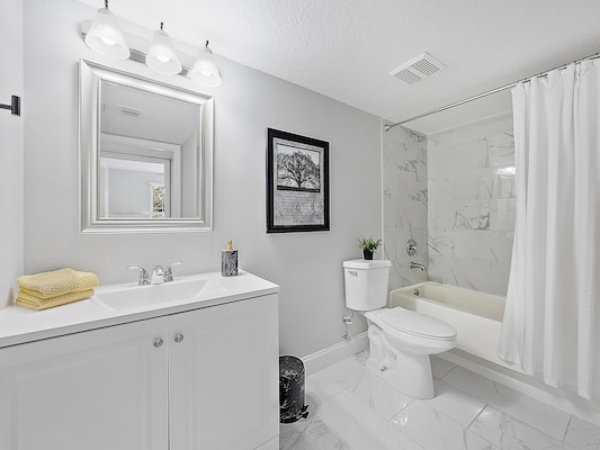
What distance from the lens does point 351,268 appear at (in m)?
2.08

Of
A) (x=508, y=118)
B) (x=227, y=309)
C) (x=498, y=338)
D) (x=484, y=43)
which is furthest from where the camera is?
(x=508, y=118)

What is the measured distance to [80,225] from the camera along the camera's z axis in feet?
3.76

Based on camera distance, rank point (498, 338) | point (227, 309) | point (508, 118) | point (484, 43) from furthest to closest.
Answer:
point (508, 118), point (498, 338), point (484, 43), point (227, 309)

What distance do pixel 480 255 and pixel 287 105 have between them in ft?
7.50

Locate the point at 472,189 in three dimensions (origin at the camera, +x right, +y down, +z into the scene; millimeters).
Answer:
(1724, -357, 2556)

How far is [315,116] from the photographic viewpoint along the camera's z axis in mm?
1997

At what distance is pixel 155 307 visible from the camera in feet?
3.00

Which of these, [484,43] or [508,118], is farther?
[508,118]

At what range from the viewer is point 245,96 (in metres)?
1.65

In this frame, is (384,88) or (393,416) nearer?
(393,416)

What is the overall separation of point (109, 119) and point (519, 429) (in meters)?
2.74

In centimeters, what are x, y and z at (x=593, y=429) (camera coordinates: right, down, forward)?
(163, 113, 143)

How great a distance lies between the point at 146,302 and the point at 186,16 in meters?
1.43

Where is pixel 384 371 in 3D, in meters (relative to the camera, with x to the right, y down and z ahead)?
(0.64, 1.12, 1.94)

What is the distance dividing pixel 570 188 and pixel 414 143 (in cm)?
147

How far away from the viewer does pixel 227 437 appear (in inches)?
42.0

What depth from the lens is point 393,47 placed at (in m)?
1.50

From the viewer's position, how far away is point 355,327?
7.40 ft

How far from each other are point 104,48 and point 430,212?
3.04m

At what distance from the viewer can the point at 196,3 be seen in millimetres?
1190

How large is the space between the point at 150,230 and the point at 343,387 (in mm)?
1641

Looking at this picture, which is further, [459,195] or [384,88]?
[459,195]
